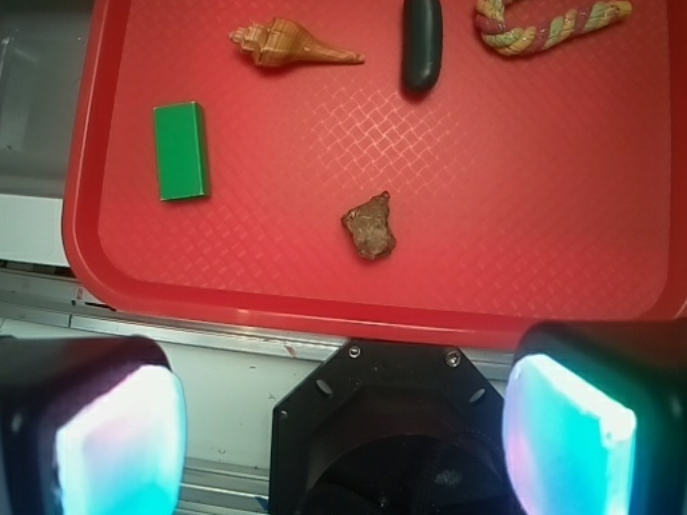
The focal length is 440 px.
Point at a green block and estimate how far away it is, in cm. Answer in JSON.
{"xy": [179, 151], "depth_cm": 30.0}
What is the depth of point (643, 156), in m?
0.294
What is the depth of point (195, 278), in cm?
30.0
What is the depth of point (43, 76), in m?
0.347
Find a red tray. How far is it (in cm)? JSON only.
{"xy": [686, 146], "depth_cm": 28.5}
